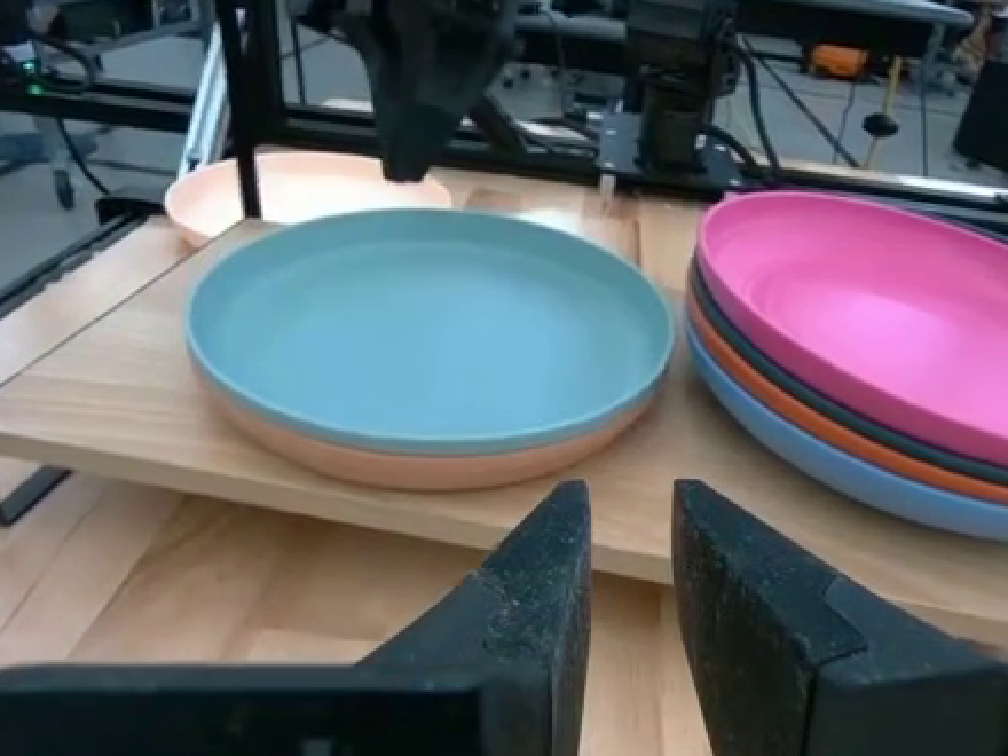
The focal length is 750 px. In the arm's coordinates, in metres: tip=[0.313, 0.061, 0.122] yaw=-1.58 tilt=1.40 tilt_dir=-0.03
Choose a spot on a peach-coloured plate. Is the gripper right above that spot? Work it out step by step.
Peach-coloured plate: at (413, 468)
Going straight down, the gripper lands: below the picture
Gap right in the picture ≈ -0.050 m
Gap up in the picture ≈ 0.096 m
Picture right, in the arm's axes = (cos(yaw), sin(yaw)) = (cos(-1.58), sin(-1.58)) = (-0.009, -1.000)
Picture up, in the arm's axes = (-sin(yaw), cos(yaw)) = (1.000, -0.009)
Move = gap right * picture right + gap up * picture up = -0.050 * (-0.009, -1.000) + 0.096 * (1.000, -0.009) = (0.096, 0.049) m
New position = tip + move = (0.313, 0.061) + (0.096, 0.049) = (0.409, 0.110) m
Distance to move = sqrt(0.096^2 + 0.049^2) = 0.108 m
Lined up (within 0.02 m)? 0.108 >= 0.02, so no
